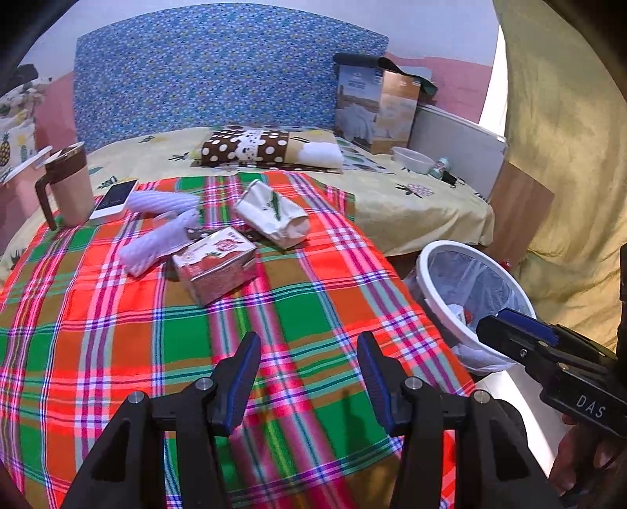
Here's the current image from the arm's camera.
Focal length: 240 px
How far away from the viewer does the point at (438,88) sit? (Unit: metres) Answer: 0.949 metres
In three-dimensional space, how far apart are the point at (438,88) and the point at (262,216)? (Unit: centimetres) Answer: 147.1 centimetres
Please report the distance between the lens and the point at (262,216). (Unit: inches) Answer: 10.7 inches
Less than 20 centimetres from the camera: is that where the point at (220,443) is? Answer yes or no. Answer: yes
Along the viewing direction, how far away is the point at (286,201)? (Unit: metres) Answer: 0.270 metres
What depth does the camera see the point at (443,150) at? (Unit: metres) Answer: 1.048 metres
